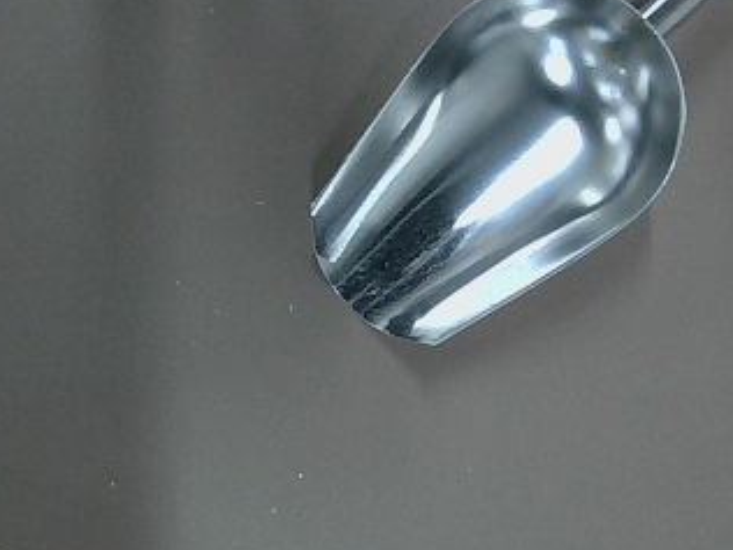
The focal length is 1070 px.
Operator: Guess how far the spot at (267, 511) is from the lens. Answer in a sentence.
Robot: In this image, the depth of the spot at (267, 511) is roughly 403 mm.
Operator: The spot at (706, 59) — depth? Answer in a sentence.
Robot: From where the picture was taken, the spot at (706, 59) is about 424 mm away.
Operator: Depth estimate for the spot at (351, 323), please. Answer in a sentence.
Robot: Relative to the camera, the spot at (351, 323) sits at a depth of 409 mm.
